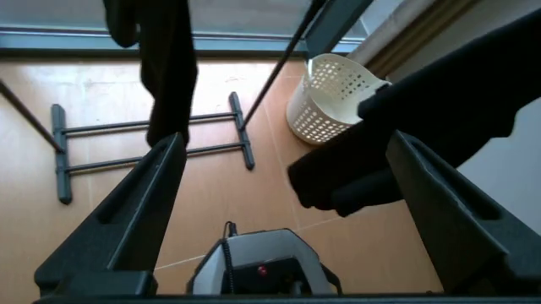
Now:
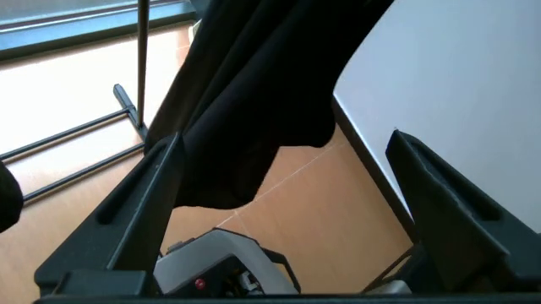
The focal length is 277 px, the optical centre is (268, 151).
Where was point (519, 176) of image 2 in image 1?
out of view
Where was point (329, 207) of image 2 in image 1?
[386, 255]
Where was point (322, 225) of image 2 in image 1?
[375, 271]
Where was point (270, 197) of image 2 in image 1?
[332, 225]
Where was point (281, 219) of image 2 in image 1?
[337, 250]
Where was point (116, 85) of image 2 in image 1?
[233, 92]
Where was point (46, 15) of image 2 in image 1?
[200, 32]
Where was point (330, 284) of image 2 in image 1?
out of view
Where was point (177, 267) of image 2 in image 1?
[247, 249]
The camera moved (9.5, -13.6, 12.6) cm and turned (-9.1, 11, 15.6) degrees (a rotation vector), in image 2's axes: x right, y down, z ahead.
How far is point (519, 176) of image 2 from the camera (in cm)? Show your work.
In image 1: out of view, so can't triangulate
Depth ≈ 105.4 cm
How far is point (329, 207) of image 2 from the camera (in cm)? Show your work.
In image 1: (386, 255)
Lens distortion: small
With the camera's turn undone = (386, 255) rotated by (9.1, -11, -15.6) degrees = (340, 178)
Disparity in y = 178 - 207 = -29 px
Pixels from centre = 178 - 151 = 27 px
Depth = (focal length * move down - pixels from centre * move ahead) / disparity = (277 * (-13.6) - 27 * 12.6) / (-29) = (-3767.2 - 340.2) / (-29) = -4107.4 / (-29) = 141.6 cm
